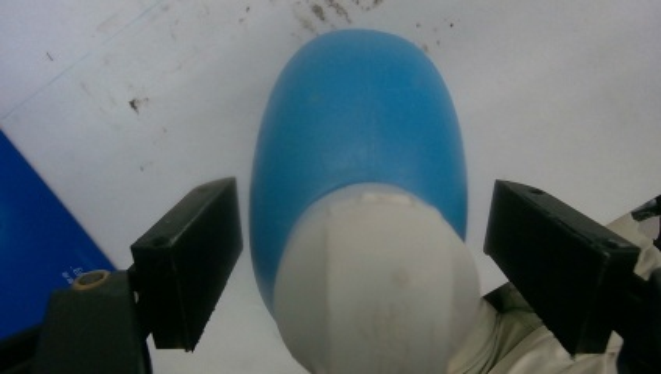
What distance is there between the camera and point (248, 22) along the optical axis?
8.45 inches

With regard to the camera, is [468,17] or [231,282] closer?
[468,17]

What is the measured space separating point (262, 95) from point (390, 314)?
0.665 feet

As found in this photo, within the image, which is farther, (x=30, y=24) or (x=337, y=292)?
(x=30, y=24)

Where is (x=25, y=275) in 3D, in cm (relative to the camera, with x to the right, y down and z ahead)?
(-17.4, 5.0, 19.1)

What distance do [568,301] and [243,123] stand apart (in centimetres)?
20.3

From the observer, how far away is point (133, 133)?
22.8cm

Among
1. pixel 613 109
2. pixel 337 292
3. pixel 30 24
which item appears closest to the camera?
pixel 337 292

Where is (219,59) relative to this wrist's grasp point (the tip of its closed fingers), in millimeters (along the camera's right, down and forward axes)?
(-82, -90, 106)

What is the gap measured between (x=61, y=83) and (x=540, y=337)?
20.19 inches

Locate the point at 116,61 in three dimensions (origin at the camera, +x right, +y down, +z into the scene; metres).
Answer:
(-0.139, -0.081, 0.217)

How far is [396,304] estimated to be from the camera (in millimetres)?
46

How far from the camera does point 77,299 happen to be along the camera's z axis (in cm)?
6.1

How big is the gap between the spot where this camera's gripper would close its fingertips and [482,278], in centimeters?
19.5

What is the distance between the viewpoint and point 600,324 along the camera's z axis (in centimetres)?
6.8

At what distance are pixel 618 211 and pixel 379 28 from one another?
0.222 metres

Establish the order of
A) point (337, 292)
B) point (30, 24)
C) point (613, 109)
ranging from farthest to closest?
1. point (613, 109)
2. point (30, 24)
3. point (337, 292)

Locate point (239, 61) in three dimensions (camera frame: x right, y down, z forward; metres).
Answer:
(-0.060, -0.082, 0.220)

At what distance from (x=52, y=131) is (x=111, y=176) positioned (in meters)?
0.047

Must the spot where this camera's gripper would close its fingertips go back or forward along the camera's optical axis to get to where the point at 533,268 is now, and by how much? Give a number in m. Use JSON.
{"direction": "back", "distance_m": 0.030}

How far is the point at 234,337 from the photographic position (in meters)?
0.266

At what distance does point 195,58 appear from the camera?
0.218 metres

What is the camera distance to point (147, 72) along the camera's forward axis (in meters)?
0.219

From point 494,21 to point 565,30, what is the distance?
48 mm

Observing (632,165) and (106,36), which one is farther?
(632,165)

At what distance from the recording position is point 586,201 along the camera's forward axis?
249mm

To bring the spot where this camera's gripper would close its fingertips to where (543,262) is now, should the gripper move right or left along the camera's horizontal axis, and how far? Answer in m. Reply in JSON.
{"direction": "right", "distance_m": 0.041}
